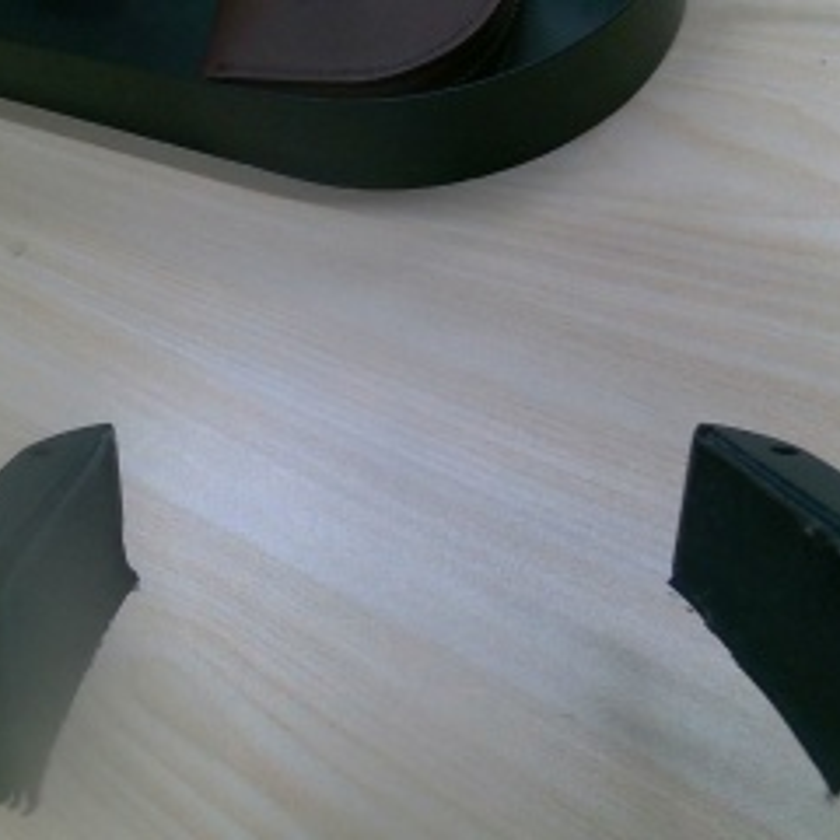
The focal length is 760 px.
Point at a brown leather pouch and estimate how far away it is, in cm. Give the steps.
Pixel: (330, 43)
Edges: (211, 47), (502, 47)
Size in pixels = 502 - 211 = 291 px
Real size ≈ 7.8 cm
Depth = focal length × real size / size in pixels = 760 × 7.8 / 291 = 20.4 cm
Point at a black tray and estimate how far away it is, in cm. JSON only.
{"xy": [92, 61], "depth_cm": 21.7}
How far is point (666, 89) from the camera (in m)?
0.200
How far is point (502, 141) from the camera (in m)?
0.190
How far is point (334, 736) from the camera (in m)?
0.144
